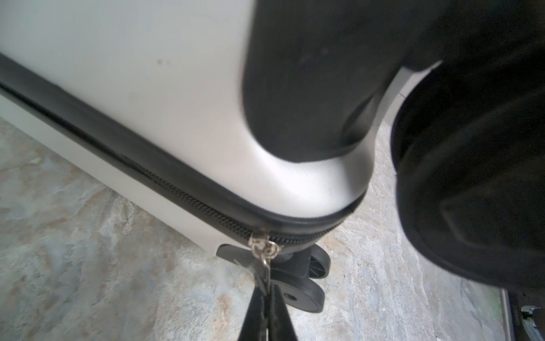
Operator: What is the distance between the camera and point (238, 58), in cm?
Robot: Around 4.7 centimeters
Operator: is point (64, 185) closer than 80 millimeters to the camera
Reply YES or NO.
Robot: NO
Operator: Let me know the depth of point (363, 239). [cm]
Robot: Around 26.6 centimeters
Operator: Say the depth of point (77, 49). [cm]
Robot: Around 6.0 centimeters
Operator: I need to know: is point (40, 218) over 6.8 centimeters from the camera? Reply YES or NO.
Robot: YES
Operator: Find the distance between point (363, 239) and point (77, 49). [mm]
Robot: Around 308 millimeters
